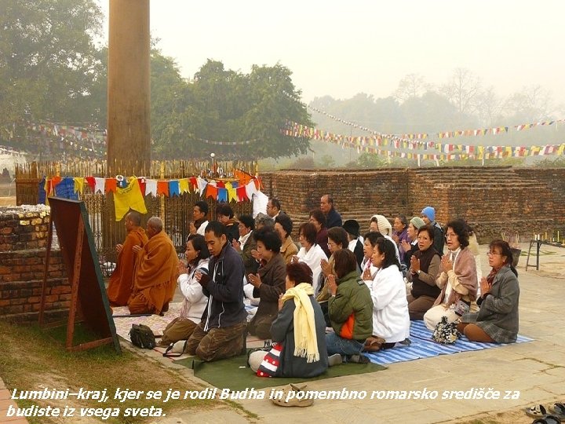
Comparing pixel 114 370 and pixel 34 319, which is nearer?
pixel 114 370

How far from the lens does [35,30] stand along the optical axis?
38.0m

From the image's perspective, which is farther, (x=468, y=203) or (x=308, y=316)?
(x=468, y=203)

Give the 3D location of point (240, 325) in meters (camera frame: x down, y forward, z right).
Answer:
(1.02, 6.74, -0.38)

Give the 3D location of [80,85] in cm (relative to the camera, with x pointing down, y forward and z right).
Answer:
(-651, 3888, -1045)

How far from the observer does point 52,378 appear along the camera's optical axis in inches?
219

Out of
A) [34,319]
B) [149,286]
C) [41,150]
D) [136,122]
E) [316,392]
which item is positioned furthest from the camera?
[41,150]

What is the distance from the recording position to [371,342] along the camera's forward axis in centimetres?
705

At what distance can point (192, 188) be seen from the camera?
40.4 ft

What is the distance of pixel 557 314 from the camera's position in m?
9.09

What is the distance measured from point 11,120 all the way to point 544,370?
3328 centimetres

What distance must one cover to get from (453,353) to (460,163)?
112ft

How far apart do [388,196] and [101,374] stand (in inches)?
580

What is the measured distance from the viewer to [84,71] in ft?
128

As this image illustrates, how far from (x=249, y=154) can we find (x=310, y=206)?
69.4ft

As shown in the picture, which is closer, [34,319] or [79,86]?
[34,319]

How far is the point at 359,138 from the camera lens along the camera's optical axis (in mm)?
27594

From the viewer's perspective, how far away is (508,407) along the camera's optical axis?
18.2 ft

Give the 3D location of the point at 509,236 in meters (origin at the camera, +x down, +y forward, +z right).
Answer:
(0.58, 17.62, 5.32)

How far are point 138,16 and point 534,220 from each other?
11.9 m

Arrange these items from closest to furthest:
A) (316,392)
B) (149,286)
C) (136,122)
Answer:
(316,392) → (149,286) → (136,122)

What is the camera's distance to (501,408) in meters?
5.50

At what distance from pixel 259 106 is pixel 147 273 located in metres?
29.9
